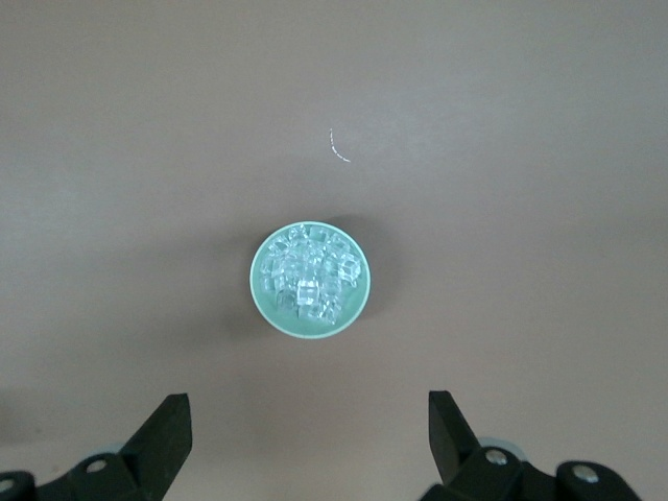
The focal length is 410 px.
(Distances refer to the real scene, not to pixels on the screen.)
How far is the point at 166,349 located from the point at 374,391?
0.278 meters

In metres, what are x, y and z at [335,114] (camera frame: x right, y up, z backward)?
(-0.001, 0.161, -0.471)

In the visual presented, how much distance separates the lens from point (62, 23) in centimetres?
45.6

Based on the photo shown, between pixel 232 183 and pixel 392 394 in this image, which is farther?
pixel 392 394

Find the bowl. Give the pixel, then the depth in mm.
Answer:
[261, 304], 466 mm

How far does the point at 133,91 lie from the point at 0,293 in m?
0.312

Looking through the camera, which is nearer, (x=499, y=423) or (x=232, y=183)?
(x=232, y=183)

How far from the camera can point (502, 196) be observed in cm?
48.7

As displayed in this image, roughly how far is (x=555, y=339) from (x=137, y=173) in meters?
0.565

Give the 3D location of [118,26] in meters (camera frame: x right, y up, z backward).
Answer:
(-0.248, 0.257, -0.456)

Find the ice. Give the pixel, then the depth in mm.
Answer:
(310, 277), 475 mm

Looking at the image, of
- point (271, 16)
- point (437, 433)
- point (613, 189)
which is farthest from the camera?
point (613, 189)

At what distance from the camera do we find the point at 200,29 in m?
0.456

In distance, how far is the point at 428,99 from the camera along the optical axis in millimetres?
467

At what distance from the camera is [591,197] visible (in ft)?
1.593

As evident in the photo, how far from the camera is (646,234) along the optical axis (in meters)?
0.493

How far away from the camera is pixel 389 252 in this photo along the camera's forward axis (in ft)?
1.638

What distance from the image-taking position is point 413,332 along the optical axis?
518 millimetres

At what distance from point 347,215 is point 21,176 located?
1.311 ft
